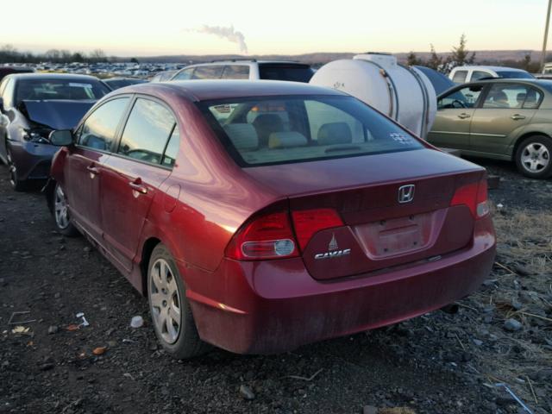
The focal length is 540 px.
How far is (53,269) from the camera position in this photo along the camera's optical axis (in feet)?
15.6

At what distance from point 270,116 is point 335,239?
45.7 inches

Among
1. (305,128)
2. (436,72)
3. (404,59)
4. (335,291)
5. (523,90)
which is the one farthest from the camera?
(404,59)

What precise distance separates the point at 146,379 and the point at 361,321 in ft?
4.28

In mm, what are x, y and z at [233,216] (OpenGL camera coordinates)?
(-209, -48, -2625)

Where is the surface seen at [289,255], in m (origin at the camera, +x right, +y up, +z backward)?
(0.06, -0.23, -2.56)

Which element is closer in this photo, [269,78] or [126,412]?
[126,412]

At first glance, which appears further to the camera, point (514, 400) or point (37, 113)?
point (37, 113)

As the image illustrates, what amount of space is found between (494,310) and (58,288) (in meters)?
3.41

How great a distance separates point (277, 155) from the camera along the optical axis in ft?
10.1

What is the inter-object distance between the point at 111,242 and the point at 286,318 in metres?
1.95

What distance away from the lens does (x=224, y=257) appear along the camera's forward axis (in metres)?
2.61

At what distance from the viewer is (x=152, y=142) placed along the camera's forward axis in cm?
358

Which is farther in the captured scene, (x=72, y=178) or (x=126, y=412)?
(x=72, y=178)

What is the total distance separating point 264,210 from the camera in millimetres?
2533

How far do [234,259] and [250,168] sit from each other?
54 centimetres

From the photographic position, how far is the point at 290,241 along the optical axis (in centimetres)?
256

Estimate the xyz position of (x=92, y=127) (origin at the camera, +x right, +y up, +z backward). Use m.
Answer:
(-1.62, 0.70, -4.75)

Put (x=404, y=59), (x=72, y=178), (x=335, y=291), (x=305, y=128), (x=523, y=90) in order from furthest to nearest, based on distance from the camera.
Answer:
(x=404, y=59) > (x=523, y=90) > (x=72, y=178) > (x=305, y=128) > (x=335, y=291)

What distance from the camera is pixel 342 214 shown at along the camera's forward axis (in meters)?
2.63

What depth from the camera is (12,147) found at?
24.4 feet

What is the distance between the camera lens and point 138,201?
3.48 meters

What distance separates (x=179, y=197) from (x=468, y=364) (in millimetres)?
1982
